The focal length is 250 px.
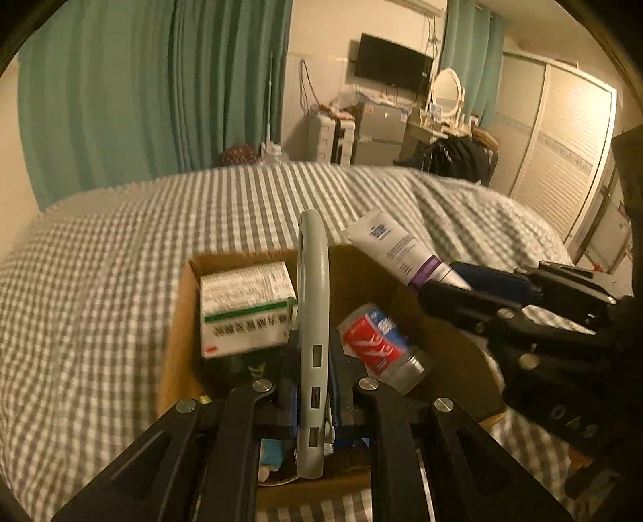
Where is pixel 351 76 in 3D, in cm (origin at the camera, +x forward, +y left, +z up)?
(149.0, -31.2, 157.9)

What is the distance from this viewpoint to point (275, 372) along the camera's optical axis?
8.9 centimetres

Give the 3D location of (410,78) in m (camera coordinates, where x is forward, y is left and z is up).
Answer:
(1.480, -0.828, 1.663)

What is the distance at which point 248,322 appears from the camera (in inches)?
6.46

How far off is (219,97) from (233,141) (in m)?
0.427

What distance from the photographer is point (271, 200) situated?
15.88 inches

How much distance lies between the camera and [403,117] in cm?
149.0

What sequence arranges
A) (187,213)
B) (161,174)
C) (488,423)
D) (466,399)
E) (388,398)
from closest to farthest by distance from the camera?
(388,398), (488,423), (466,399), (187,213), (161,174)

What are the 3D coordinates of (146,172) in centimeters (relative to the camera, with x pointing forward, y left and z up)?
(111.4, 96.6, 59.6)

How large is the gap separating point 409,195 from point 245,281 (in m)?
0.391

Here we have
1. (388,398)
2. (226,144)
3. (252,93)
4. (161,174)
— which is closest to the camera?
(388,398)

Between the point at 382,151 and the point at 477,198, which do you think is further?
the point at 382,151

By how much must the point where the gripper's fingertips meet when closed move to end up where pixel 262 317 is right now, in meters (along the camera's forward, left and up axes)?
(0.037, 0.034, 0.005)

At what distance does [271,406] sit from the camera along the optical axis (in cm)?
7.1

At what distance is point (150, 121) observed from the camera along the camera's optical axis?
1.055 metres

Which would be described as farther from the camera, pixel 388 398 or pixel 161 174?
pixel 161 174

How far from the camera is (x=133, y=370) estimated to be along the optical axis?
0.196m

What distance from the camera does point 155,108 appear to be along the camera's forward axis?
108.3 cm

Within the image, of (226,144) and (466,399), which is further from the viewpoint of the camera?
(226,144)

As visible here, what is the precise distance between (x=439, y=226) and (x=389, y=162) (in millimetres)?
1608

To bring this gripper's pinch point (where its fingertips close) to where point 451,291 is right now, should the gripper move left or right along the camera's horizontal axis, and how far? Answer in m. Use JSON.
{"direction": "right", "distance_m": 0.078}

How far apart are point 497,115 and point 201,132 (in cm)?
287.7

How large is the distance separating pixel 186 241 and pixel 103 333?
0.596ft

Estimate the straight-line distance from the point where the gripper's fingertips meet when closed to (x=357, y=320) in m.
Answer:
0.087

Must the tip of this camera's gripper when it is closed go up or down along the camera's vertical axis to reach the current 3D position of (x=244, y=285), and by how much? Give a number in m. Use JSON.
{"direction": "up", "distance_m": 0.026}

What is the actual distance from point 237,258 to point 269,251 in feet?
0.090

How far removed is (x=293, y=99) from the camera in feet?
5.215
